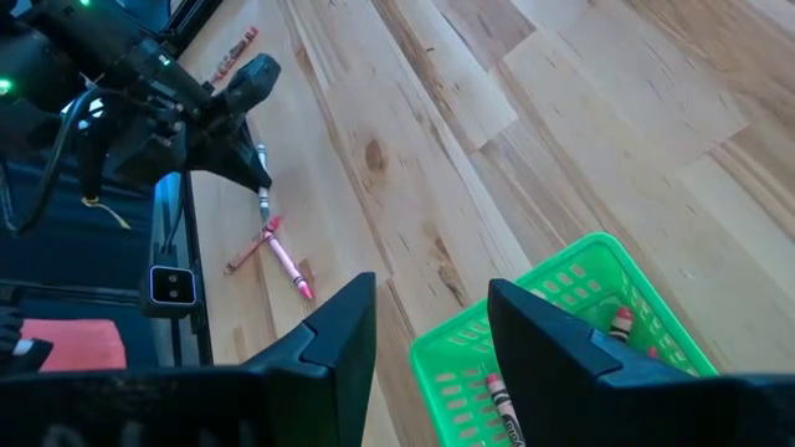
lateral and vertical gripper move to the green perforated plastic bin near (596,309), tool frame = 9 cm to the right and 6 cm down
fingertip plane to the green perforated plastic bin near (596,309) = 9 cm
